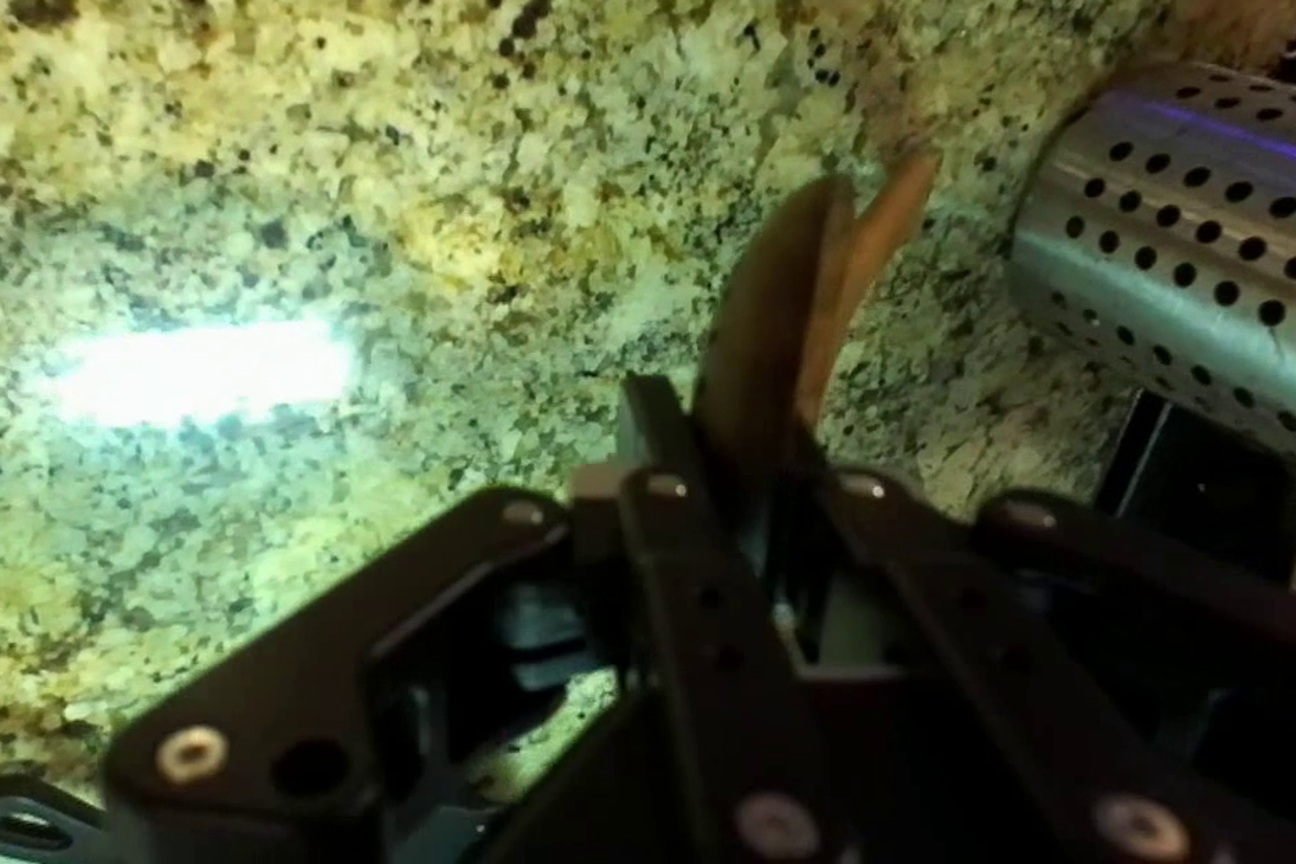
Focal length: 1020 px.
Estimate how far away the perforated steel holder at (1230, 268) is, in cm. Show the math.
Actual size ≈ 11.6 cm
Edge pixels: (1201, 411), (1278, 83)
Size in the image = √((1278 - 1201)² + (411 - 83)²) = 337 px
Distance from the camera = focal length · actual size / size in the image = 1020 · 11.6 / 337 = 35.1 cm
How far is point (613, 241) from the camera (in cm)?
33.9
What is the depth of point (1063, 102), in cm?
38.8
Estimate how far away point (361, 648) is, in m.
0.095
